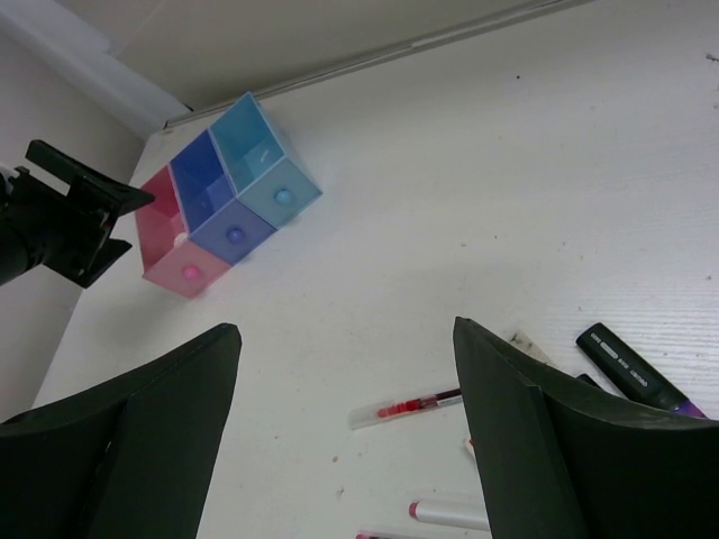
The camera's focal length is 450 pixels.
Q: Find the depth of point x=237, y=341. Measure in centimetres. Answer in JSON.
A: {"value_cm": 14.9}
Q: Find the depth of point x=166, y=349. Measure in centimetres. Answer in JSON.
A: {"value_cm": 55.7}
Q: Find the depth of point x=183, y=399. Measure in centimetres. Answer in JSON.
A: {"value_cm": 10.3}
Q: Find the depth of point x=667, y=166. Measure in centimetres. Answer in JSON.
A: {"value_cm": 36.0}
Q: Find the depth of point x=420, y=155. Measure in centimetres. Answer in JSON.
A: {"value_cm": 49.1}
